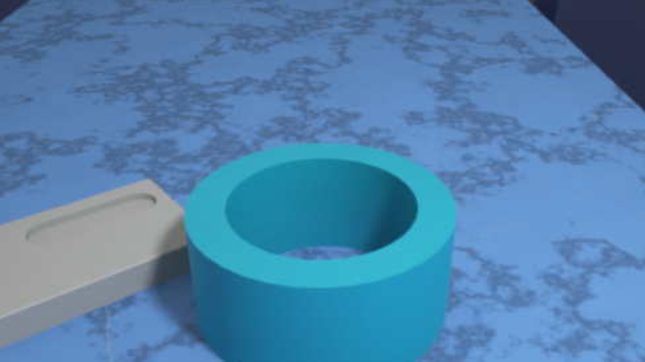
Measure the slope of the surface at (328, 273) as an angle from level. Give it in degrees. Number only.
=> 0
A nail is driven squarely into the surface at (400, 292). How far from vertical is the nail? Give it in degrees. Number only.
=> 90
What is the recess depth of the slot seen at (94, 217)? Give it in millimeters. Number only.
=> 3
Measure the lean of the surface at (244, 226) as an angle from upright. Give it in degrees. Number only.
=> 0
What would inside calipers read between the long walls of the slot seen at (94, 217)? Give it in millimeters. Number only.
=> 19
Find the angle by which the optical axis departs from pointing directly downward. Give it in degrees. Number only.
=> 60
